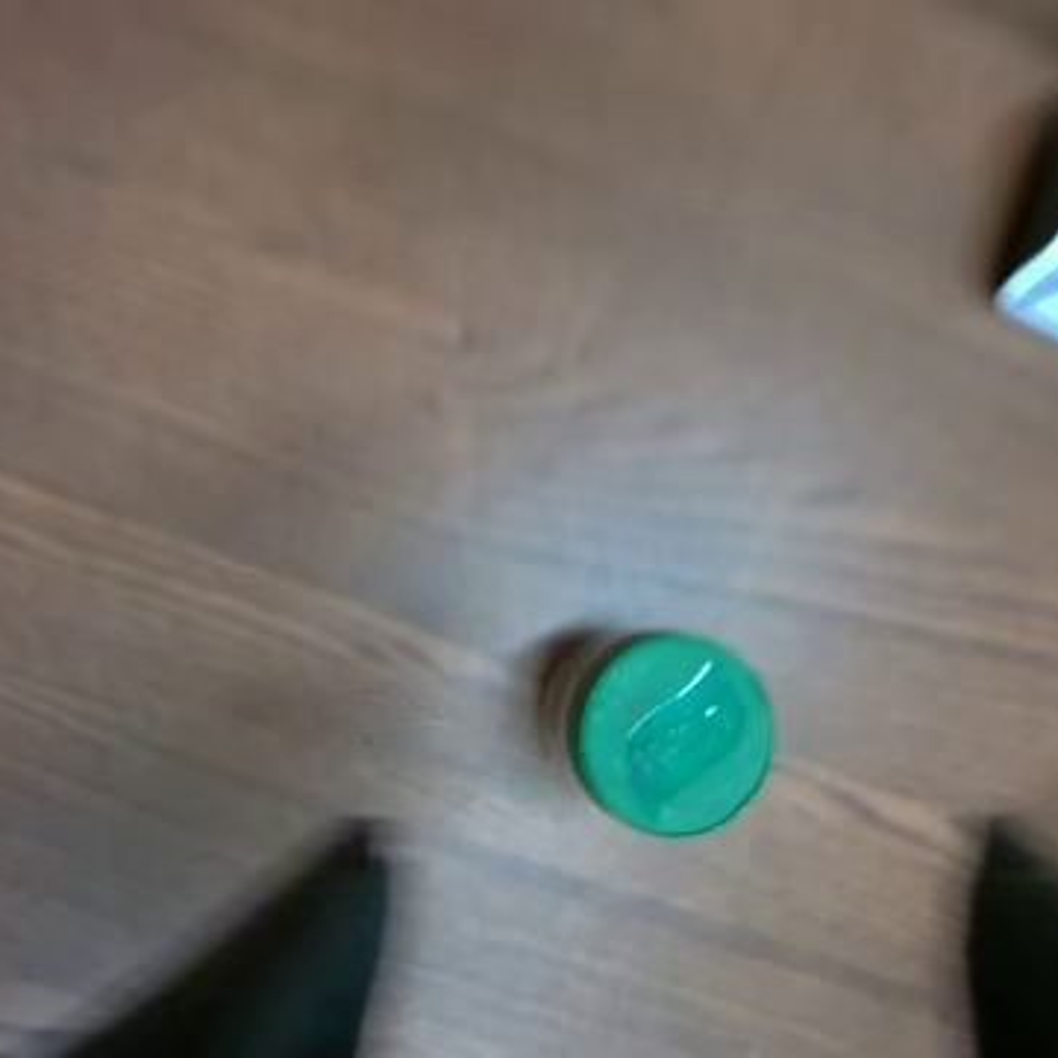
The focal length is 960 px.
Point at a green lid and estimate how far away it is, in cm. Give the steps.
Position in the image: (674, 730)
Opposite edges: (673, 636), (673, 836)
Apparent span = 836 - 636 = 200 px
True span ≈ 6.3 cm
Depth = focal length × true span / apparent span = 960 × 6.3 / 200 = 30.2 cm
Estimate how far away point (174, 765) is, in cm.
34.6
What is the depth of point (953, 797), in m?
0.420
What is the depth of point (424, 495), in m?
0.377
